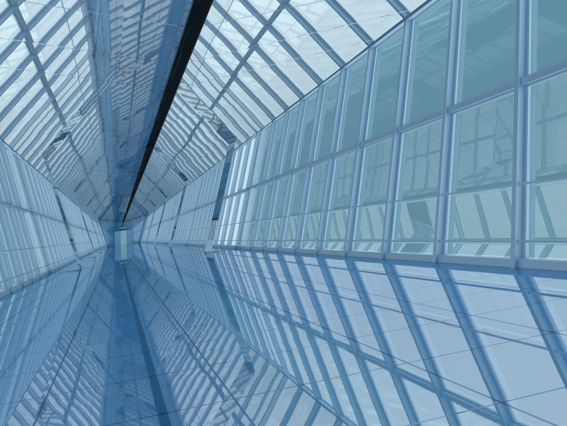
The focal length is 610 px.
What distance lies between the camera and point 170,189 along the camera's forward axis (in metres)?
50.9

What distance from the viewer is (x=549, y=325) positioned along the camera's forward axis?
14.6 feet

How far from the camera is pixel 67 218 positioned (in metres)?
44.7

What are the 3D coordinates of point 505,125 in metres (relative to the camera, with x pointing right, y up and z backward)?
(14.96, 5.63, -41.26)

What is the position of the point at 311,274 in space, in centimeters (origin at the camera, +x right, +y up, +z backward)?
(44, -89, -1051)

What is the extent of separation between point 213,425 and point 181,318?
4.03m

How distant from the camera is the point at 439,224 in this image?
32.1ft

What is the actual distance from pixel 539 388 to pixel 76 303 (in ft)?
28.5

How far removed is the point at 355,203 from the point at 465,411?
10784 mm

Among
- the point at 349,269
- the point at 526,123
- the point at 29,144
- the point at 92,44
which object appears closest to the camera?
the point at 526,123

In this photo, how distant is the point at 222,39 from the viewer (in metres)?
9.35

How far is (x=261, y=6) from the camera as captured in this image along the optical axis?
8185 millimetres

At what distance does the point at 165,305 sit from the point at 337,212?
23.1 meters

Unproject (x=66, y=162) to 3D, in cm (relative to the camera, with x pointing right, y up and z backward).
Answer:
(-906, 208, -2653)

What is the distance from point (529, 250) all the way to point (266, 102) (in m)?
28.3

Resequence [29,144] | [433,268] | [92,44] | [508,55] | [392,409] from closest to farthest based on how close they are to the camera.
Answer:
[392,409], [433,268], [92,44], [29,144], [508,55]

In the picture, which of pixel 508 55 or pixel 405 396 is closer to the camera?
pixel 405 396

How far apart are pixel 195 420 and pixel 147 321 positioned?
13.3 ft

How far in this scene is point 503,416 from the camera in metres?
2.87

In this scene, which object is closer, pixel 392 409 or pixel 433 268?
pixel 392 409

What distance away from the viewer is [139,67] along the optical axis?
10620 mm

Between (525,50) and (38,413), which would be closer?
(38,413)

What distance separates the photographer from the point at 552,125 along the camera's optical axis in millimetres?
43528
